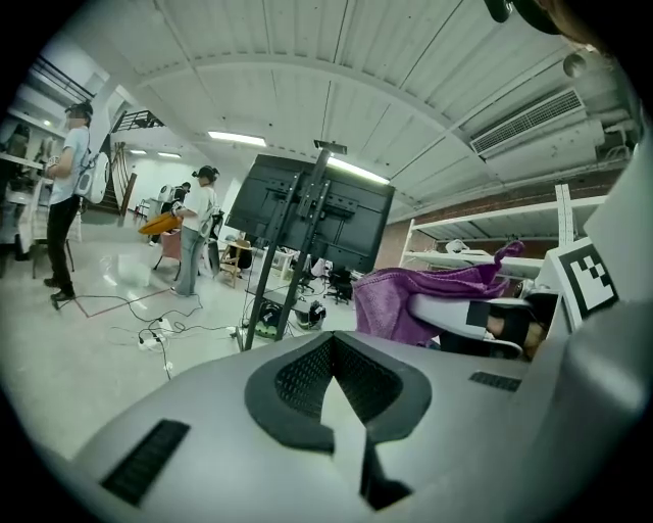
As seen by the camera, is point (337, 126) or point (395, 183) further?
point (395, 183)

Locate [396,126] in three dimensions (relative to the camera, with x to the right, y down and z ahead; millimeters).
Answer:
(862, -1681, 1548)

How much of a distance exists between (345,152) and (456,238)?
2.08 m

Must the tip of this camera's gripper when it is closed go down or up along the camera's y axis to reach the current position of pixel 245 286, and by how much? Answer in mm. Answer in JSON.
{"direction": "down", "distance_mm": 508}

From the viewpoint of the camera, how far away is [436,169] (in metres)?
1.99

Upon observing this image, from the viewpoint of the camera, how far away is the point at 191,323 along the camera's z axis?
44.54 inches

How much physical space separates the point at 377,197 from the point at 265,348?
115.4 cm

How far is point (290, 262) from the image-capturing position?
3.66 meters

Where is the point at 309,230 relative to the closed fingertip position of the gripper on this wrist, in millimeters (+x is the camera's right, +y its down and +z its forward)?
(-129, -212, 818)

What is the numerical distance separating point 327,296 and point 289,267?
3.933 feet

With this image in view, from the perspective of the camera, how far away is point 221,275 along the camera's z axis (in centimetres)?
266.2

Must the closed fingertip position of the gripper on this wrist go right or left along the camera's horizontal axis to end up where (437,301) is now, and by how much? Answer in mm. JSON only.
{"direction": "right", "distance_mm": 82}

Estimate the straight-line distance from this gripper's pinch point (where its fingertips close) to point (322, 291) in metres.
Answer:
3.84

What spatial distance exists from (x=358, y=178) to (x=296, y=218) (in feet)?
1.80

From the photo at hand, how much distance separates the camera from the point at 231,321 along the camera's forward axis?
1483mm

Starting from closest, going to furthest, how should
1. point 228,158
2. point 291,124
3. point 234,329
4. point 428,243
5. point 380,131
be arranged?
point 234,329 → point 380,131 → point 291,124 → point 428,243 → point 228,158

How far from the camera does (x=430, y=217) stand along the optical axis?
2790 mm

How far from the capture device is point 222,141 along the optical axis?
8.405 ft

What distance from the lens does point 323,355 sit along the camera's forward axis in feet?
0.29

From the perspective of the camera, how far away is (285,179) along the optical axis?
100.8cm

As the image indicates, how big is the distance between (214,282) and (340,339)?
2.93 m

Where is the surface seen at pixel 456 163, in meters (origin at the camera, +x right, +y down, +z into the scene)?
(1.858, -1.353, 1.673)

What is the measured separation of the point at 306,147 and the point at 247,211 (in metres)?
2.36

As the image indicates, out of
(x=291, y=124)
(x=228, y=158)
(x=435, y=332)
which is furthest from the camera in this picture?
(x=228, y=158)

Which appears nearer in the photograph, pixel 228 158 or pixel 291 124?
pixel 291 124

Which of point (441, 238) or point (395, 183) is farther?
point (395, 183)

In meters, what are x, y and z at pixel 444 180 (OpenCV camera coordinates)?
(1.981, -1.313, 2.145)
